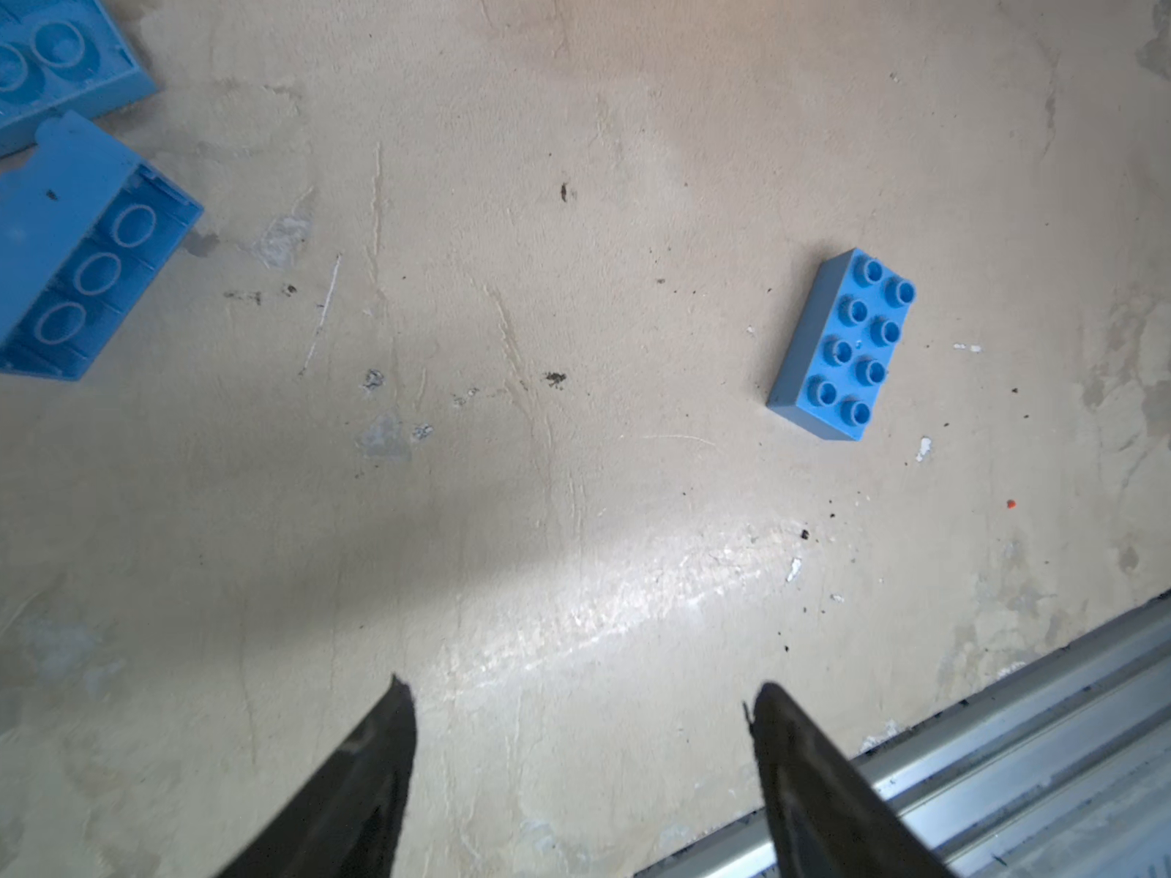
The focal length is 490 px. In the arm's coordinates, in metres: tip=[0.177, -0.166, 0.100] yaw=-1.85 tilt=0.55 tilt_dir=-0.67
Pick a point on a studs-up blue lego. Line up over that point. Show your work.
Studs-up blue lego: at (842, 346)
Going straight down, the gripper lands at: (536, 583)
Gap right in the image ≈ 0.113 m
Gap up in the image ≈ 0.081 m
Image right, in the arm's axes = (cos(yaw), sin(yaw)) = (cos(-1.85), sin(-1.85)) = (-0.276, -0.961)
Image up, in the arm's axes = (-sin(yaw), cos(yaw)) = (0.961, -0.276)
Move = gap right * image right + gap up * image up = 0.113 * (-0.276, -0.961) + 0.081 * (0.961, -0.276) = (0.047, -0.131) m
Target = tip + move = (0.177, -0.166) + (0.047, -0.131) = (0.224, -0.297) m
Length of the move = sqrt(0.047^2 + (-0.131)^2) = 0.139 m
Lined up already (within 0.02 m)? 0.139 >= 0.02, so no
